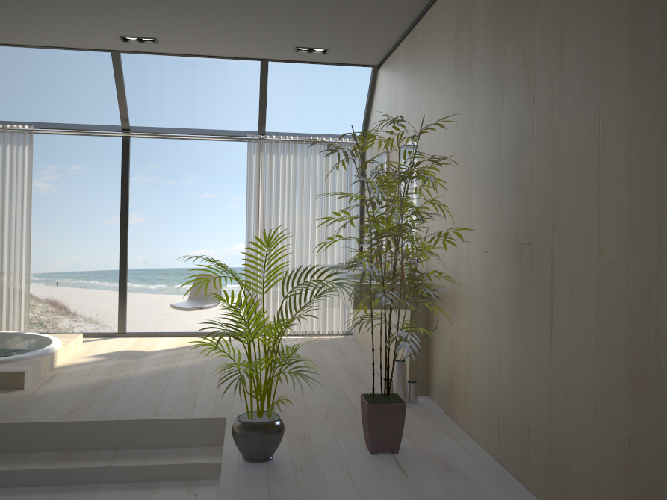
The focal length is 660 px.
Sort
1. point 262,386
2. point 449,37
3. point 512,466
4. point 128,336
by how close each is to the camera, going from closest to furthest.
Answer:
point 512,466
point 262,386
point 449,37
point 128,336

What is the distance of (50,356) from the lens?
5.24 metres

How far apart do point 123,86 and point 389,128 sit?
2.62m

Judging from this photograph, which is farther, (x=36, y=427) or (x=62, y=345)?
(x=62, y=345)

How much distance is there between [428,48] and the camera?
15.3 ft

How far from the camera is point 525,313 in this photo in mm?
2999

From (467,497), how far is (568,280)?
1038 mm

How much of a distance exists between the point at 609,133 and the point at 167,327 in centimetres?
1569

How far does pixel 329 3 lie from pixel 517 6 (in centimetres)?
191

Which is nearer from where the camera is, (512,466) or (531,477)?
(531,477)

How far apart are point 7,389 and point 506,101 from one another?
3778 millimetres

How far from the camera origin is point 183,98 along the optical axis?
55.1 ft

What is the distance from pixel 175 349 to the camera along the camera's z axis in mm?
6188

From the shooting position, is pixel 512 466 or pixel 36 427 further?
pixel 36 427

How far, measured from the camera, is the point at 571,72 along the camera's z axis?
2.58 meters

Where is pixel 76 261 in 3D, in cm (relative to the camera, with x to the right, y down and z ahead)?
(-620, 27, 1616)

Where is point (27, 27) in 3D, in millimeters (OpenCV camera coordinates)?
(-2525, -1834, 5451)

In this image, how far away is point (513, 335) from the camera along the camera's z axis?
10.3 feet

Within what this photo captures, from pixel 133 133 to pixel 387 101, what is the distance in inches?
102

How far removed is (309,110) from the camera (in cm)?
1705

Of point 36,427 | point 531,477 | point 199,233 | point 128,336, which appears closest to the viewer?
point 531,477

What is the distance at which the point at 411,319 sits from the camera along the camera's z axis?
4553 mm

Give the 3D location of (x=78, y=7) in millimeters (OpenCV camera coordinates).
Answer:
(-1895, -1804, 4887)
